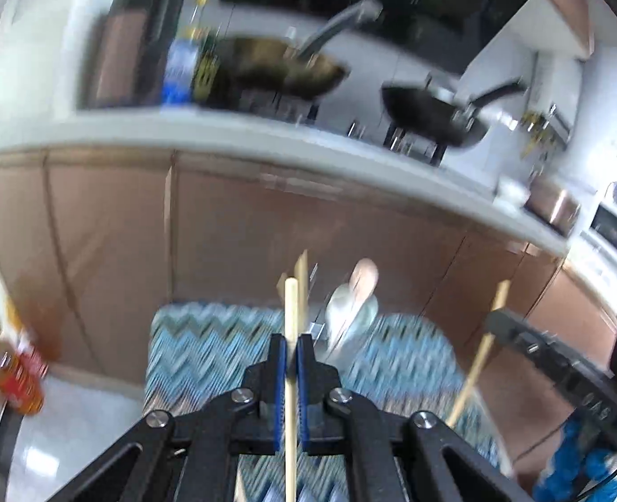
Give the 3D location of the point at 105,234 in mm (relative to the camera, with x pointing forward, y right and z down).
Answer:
(380, -348, -34)

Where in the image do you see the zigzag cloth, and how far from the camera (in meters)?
(202,348), 0.407 meters

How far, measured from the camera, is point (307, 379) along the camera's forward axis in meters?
0.088

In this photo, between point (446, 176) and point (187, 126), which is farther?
point (446, 176)

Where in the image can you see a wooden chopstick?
(290, 317)

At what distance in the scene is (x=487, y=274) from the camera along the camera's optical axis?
60.4cm

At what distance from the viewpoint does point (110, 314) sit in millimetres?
469

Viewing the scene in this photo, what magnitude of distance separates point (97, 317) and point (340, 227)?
556 millimetres

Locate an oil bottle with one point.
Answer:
(19, 380)

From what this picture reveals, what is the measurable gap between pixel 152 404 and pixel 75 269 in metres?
0.324

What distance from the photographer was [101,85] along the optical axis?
286 millimetres

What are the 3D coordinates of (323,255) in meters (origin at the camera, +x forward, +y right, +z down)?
(0.482, 0.027, 0.009)

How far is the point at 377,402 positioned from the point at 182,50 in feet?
2.619

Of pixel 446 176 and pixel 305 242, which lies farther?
pixel 446 176

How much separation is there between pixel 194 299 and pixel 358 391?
0.345 metres

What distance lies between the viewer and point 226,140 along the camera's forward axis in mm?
343

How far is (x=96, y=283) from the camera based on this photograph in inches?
16.71

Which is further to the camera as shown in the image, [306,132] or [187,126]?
[306,132]

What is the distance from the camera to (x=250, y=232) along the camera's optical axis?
1.418 ft

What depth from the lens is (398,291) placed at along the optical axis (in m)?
0.568
